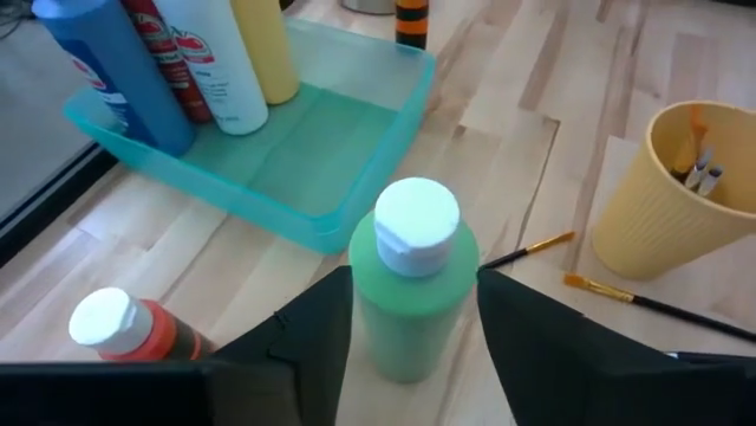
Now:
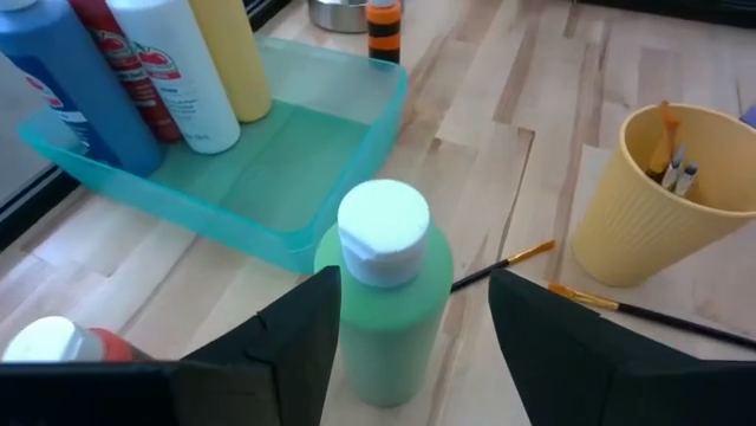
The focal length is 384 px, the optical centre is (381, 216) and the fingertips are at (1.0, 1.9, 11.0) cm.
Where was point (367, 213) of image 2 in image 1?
[403, 211]
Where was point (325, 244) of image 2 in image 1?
[358, 234]
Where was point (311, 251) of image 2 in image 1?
[339, 236]
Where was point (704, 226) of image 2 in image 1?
[724, 226]
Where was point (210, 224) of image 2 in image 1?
[240, 203]
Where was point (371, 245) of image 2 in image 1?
[405, 240]
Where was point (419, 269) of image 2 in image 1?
[447, 262]
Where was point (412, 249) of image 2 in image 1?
[442, 244]
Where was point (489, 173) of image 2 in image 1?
[512, 161]
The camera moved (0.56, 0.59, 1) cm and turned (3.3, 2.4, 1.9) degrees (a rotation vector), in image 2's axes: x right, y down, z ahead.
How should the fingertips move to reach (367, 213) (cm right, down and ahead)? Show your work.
Same point in image 1: (403, 211)
Lens distortion: small
With the camera's turn undone = (403, 211) rotated by (-3.3, -2.4, -1.9) degrees = (387, 233)
Shift in x = 387 − 367 = 20 px
Pixels from centre = 387 − 381 = 6 px
Depth = (focal length × move right − pixels from centre × move ahead) ÷ shift = (384 × 0.56 − 6 × 1) ÷ 20 = (215.04 − 6) ÷ 20 = 209.04 ÷ 20 = 10.5 cm
Right of the camera = (x − centre x) × depth ÷ focal length = (367 − 381) × 10.5 ÷ 384 = -0.4 cm
Down from the camera = (y − centre y) × depth ÷ focal length = (213 − 216) × 10.5 ÷ 384 = -0.1 cm
From the fingertips = (right, down, depth) − fingertips = (-0.4, -0.1, 10.5) − (1.0, 1.9, 11.0) = (-1.4, -2.0, -0.5) cm
Between the fingers? no
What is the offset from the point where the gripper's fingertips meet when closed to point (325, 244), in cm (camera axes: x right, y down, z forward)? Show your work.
Same point in image 1: (358, 234)
Lens distortion: small
With the camera's turn undone = (358, 234) rotated by (-3.3, -2.4, -1.9) degrees = (343, 257)
Shift in x = 343 − 325 = 18 px
Pixels from centre = 343 − 381 = -38 px
Depth = (focal length × move right − pixels from centre × move ahead) ÷ shift = (384 × 0.56 − (-38) × 1) ÷ 18 = (215.04 − (-38)) ÷ 18 = 253.04 ÷ 18 = 14.1 cm
Right of the camera = (x − centre x) × depth ÷ focal length = (325 − 381) × 14.1 ÷ 384 = -2.1 cm
Down from the camera = (y − centre y) × depth ÷ focal length = (244 − 216) × 14.1 ÷ 384 = 1.0 cm
From the fingertips = (right, down, depth) − fingertips = (-2.1, 1.0, 14.1) − (1.0, 1.9, 11.0) = (-3.1, -0.9, 3.1) cm
Between the fingers? no
